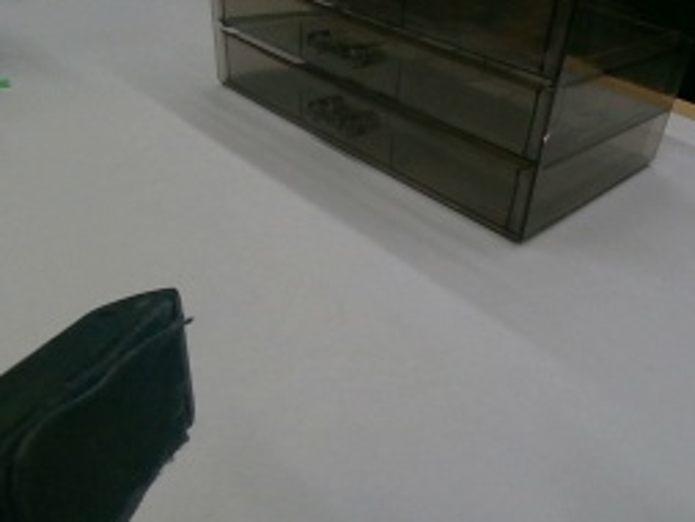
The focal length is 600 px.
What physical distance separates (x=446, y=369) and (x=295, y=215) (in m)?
0.107

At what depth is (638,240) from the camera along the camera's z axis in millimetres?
252

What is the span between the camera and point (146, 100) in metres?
0.363

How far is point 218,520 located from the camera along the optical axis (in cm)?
14.7

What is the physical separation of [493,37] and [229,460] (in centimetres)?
17.4

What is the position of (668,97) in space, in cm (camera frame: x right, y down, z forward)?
(16.8, -8.6, 29.4)

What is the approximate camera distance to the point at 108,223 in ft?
0.838

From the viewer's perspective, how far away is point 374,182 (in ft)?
0.950

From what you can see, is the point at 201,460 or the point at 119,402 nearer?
the point at 119,402

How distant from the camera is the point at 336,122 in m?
0.311

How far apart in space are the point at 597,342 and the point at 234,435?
122 millimetres

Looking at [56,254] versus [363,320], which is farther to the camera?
[56,254]

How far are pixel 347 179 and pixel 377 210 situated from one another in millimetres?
32

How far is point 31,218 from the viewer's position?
25.8 centimetres

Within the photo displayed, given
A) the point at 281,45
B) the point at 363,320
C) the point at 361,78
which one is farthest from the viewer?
the point at 281,45

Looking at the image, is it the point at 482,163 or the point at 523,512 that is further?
the point at 482,163

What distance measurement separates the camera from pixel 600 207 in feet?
0.907

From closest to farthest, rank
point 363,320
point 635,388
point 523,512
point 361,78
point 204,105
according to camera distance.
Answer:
point 523,512
point 635,388
point 363,320
point 361,78
point 204,105

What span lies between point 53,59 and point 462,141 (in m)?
0.297

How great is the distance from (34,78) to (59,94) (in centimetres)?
3.3

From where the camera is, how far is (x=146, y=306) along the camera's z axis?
0.083m

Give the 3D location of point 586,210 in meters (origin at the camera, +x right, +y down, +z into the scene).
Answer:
(0.114, -0.024, 0.273)

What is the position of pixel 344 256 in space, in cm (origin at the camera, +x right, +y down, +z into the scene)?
(0.0, -0.2, 23.8)
